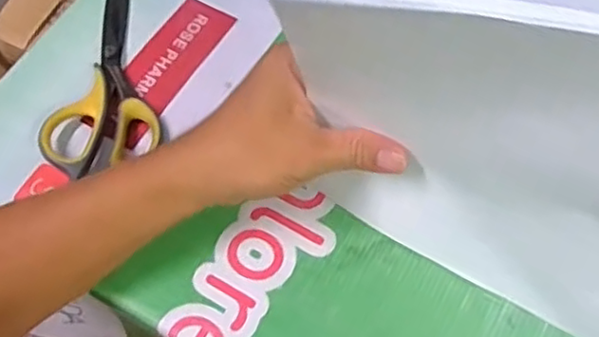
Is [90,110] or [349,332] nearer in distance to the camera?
[349,332]

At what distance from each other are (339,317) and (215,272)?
78 millimetres

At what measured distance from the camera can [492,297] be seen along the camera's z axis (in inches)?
15.08

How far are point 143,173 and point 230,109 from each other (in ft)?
0.189

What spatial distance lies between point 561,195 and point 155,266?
0.231 meters

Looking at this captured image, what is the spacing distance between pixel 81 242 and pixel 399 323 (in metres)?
0.182

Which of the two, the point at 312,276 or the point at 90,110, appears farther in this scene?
the point at 90,110

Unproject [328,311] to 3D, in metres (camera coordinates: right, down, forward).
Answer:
(0.017, 0.084, 0.380)

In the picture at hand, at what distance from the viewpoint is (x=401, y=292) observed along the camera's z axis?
1.259 feet

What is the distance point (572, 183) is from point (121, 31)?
1.029 feet

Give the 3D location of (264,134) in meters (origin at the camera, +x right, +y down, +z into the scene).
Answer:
(-0.018, -0.018, 0.339)

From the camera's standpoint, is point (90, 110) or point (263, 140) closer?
point (263, 140)

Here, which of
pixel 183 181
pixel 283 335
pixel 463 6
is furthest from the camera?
pixel 283 335

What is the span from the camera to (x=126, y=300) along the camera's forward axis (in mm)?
381

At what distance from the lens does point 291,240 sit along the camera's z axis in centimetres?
39.7

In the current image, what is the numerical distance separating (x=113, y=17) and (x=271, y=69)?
0.570 feet

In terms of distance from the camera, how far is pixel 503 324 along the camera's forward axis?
37.5 cm

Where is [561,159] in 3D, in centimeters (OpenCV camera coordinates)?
(13.2, -0.4, 33.0)

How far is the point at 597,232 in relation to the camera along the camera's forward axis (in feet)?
1.110

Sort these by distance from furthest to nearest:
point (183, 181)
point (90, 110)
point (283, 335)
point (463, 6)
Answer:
point (90, 110)
point (283, 335)
point (183, 181)
point (463, 6)

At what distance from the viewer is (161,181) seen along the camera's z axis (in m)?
0.336

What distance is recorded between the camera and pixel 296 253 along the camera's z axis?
394 millimetres

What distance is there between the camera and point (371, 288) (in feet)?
1.265
